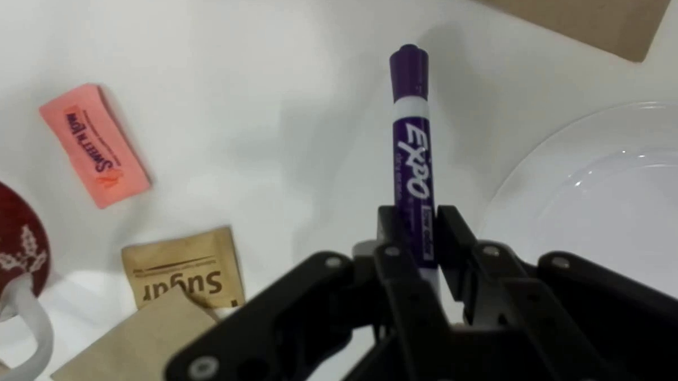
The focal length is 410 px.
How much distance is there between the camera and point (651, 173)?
22.5 centimetres

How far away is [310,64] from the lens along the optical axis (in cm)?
21.1

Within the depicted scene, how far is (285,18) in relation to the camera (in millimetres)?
205

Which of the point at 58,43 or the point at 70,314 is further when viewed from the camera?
the point at 70,314

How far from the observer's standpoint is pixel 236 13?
205 millimetres

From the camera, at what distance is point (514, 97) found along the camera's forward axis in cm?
21.5

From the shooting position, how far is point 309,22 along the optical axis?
20.6 centimetres

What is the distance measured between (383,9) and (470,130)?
7.7 centimetres

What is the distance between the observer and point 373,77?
0.696 ft

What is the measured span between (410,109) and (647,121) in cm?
14.1

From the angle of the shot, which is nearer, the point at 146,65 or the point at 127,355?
the point at 146,65

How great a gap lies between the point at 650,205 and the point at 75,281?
0.326 meters

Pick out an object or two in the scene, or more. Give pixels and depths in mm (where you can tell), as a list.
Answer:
- clear plate (561, 158)
- Sugar packet (185, 266): 230 mm
- purple Expo marker (411, 158): 168 mm

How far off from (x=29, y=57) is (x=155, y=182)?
86 millimetres

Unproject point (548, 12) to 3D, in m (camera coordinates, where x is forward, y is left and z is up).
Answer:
(0.206, -0.105, 0.089)

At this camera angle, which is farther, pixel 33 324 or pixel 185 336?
pixel 185 336

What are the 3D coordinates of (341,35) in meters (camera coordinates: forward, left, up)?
(0.207, -0.001, 0.078)

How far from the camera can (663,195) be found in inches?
8.98
